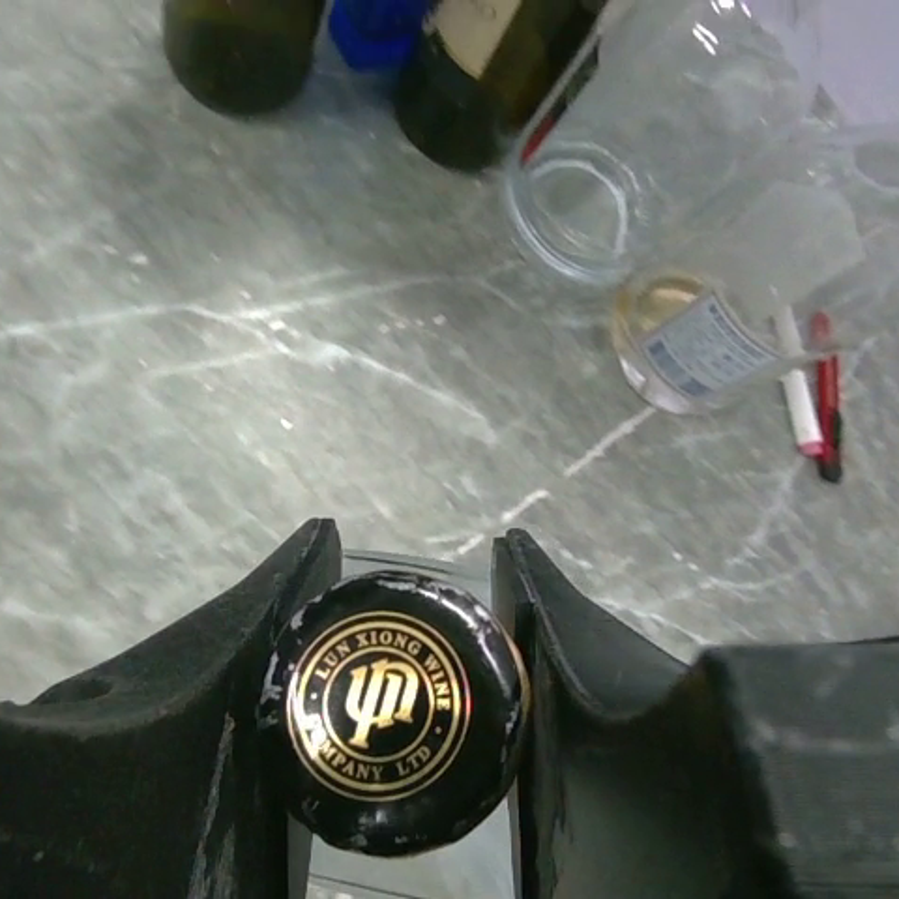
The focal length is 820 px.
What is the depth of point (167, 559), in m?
0.334
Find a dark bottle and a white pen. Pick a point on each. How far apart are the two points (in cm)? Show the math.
Dark bottle: pixel (394, 692), depth ≈ 9.0 cm
White pen: pixel (791, 401), depth ≈ 47.7 cm
Offset across the image ≈ 21.3 cm
Depth offset = 47.7 − 9.0 = 38.7 cm
Total distance = √(offset across the image² + depth offset²) = √(21.3² + 38.7²) = 44.2 cm
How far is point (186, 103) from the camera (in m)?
0.398
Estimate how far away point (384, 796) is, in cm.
8.8
